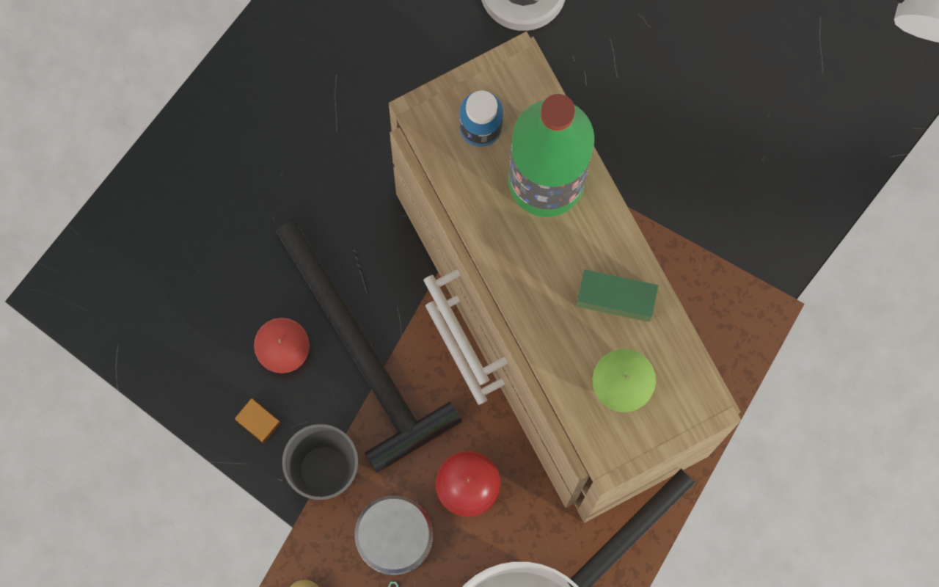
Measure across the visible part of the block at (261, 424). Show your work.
True size ≈ 4.2 cm
Opposite edges: (243, 409), (272, 433)
Size in pixels = √((272 − 243)² + (433 − 409)²) = 38 px
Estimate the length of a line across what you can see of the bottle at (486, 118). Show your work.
True size ≈ 4.2 cm
Opposite edges: (459, 118), (502, 118)
Size in pixels = 502 − 459 = 43 px
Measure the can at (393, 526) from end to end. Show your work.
True size ≈ 8.5 cm
Opposite edges: (393, 495), (393, 574)
Size in pixels = 574 − 495 = 79 px
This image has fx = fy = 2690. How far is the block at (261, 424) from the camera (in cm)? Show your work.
Distance = focal length × true size ÷ size in pixels = 2690 × 4.2 ÷ 38 = 297.3 cm
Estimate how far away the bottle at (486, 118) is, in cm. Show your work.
Distance = focal length × true size ÷ size in pixels = 2690 × 4.2 ÷ 43 = 262.7 cm
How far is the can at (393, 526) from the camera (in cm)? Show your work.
Distance = focal length × true size ÷ size in pixels = 2690 × 8.5 ÷ 79 = 289.4 cm
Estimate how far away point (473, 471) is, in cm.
291.4
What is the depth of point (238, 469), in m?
2.98
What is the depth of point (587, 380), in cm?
264.5
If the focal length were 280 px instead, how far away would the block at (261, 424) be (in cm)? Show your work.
Distance = focal length × true size ÷ size in pixels = 280 × 4.2 ÷ 38 = 30.9 cm
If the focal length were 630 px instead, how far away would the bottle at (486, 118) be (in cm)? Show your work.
Distance = focal length × true size ÷ size in pixels = 630 × 4.2 ÷ 43 = 61.5 cm
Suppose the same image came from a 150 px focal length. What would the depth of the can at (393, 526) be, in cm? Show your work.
Distance = focal length × true size ÷ size in pixels = 150 × 8.5 ÷ 79 = 16.1 cm
